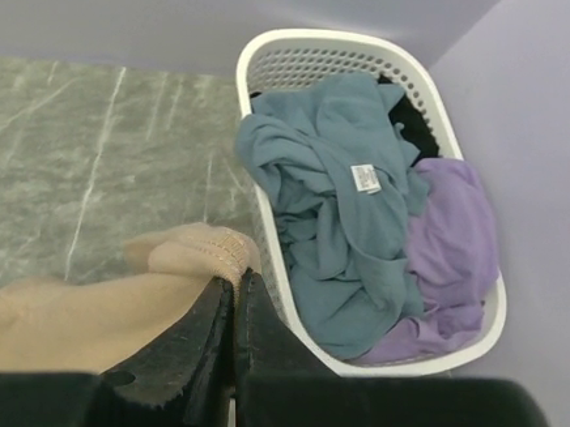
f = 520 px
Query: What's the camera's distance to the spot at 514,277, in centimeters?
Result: I'd say 52.9 cm.
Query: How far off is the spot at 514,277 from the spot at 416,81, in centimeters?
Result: approx 23.8 cm
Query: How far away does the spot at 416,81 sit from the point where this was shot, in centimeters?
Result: Roughly 59.3 cm.
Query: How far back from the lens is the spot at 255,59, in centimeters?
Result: Estimated at 51.6 cm.
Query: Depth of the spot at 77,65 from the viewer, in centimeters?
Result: About 52.3 cm from the camera.
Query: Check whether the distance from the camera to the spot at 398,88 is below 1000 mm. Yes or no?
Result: Yes.
